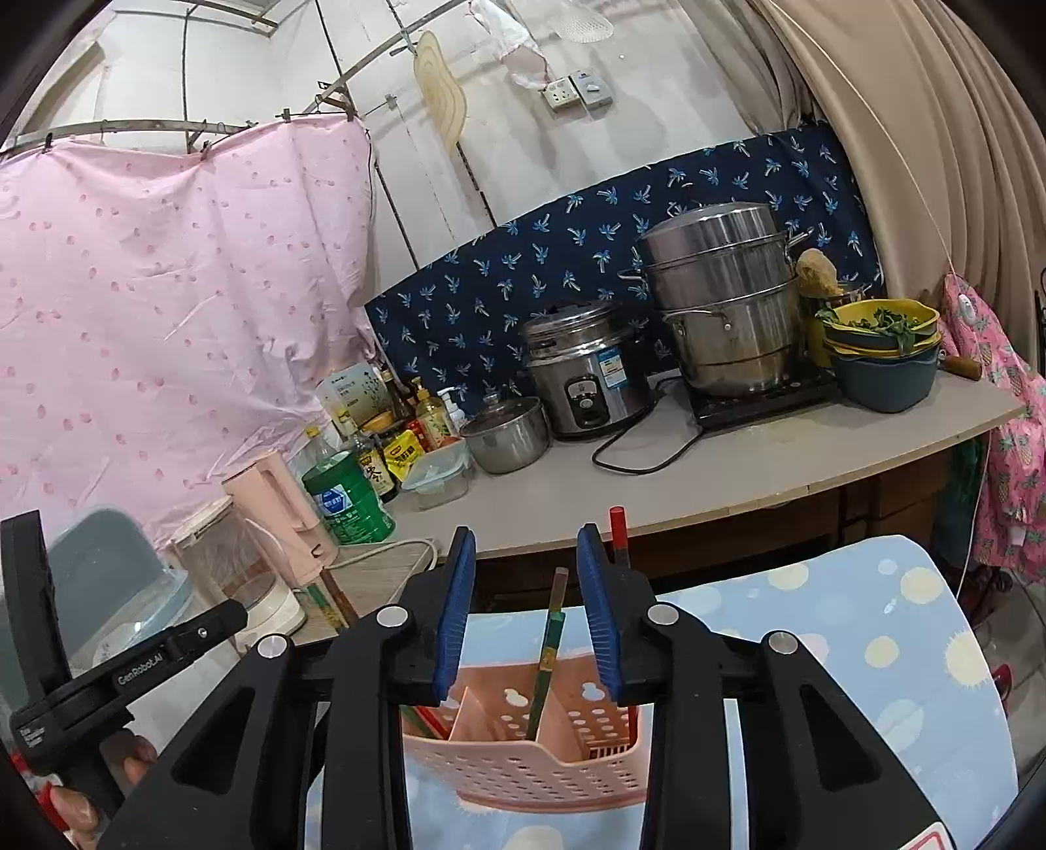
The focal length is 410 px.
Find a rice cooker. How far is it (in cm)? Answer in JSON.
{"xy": [590, 382], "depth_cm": 77.4}
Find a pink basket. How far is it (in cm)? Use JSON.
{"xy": [582, 765], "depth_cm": 18.6}
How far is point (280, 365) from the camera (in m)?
0.869
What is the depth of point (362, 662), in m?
0.062
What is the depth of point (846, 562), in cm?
32.1
